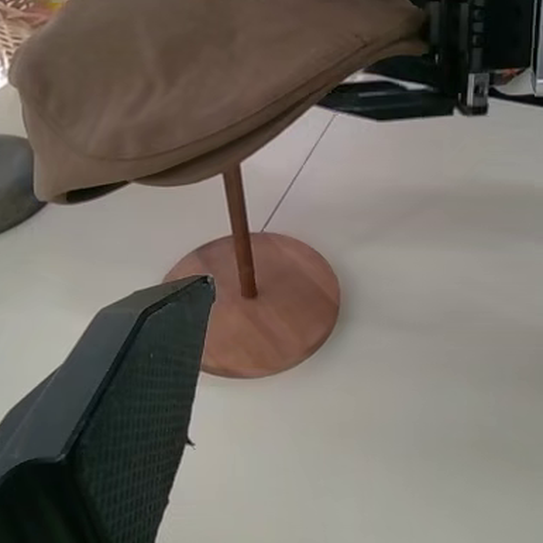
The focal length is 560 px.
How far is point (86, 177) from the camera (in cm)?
24.4
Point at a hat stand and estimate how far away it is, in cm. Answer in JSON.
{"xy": [251, 315], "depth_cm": 40.1}
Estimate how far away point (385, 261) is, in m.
0.463
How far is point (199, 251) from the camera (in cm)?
43.9
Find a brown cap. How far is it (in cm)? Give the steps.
Location: (206, 47)
Opposite edges: (19, 100), (416, 7)
Apparent size = sqrt((416 - 19)**2 + (100 - 7)**2) = 408 px
Actual size ~ 18.5 cm
Distance from the camera = focal length * actual size / apparent size = 560 * 18.5 / 408 = 25.4 cm
